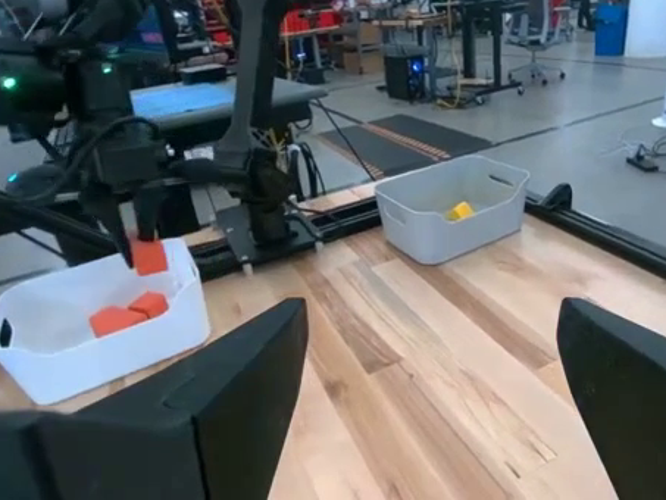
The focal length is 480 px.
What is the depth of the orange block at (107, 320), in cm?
53.3
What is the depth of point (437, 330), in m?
0.519
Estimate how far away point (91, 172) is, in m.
0.457
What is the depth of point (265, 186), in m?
0.643
